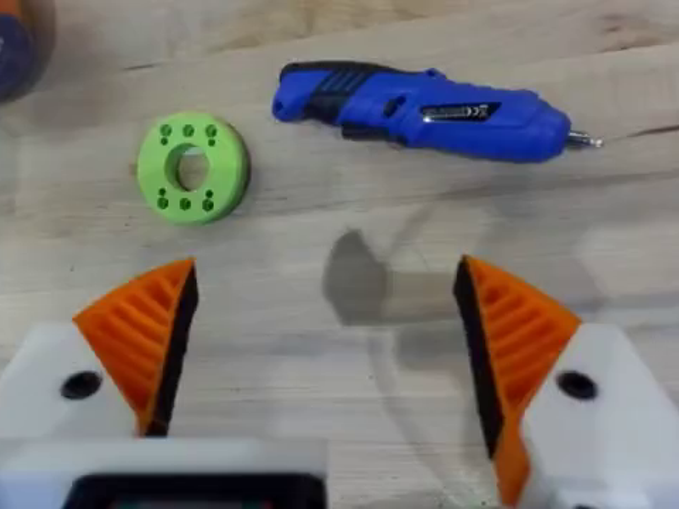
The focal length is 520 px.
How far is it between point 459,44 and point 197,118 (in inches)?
8.00

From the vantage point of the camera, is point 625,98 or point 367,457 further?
point 367,457

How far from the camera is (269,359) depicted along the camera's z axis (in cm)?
41.3

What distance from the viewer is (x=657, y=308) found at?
365 millimetres

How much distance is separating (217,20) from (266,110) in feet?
0.282

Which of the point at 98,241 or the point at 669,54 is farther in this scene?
the point at 98,241

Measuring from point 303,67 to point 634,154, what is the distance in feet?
0.778

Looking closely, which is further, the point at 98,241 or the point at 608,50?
the point at 98,241

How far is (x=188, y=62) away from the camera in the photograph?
16.37 inches

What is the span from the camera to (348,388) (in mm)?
403

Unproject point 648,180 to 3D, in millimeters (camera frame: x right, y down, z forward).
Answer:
(211, -51, 363)

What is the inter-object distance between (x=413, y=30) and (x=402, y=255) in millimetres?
168

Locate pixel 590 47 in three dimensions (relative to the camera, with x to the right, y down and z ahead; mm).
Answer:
(174, -144, 366)

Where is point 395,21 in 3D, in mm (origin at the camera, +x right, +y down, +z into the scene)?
(41, -175, 387)

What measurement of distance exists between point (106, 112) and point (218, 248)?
153 mm

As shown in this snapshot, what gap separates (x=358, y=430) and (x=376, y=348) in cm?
6.6

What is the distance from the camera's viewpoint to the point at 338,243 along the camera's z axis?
0.400 meters

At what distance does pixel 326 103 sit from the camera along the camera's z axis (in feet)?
1.193

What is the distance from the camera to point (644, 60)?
36.0cm

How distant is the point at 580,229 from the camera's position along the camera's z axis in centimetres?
37.1

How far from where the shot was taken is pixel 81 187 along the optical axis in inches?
17.16
